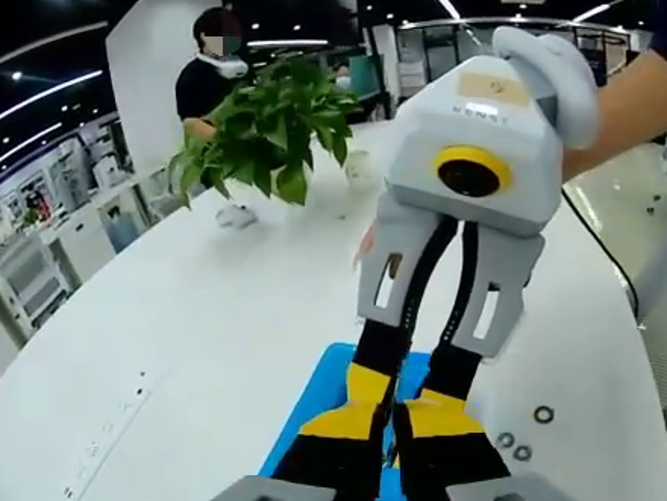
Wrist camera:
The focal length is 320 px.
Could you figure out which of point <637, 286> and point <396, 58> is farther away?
Point <396, 58>.
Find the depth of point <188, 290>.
54.9 cm.
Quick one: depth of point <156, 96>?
295.8 cm.
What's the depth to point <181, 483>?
23.1 cm.
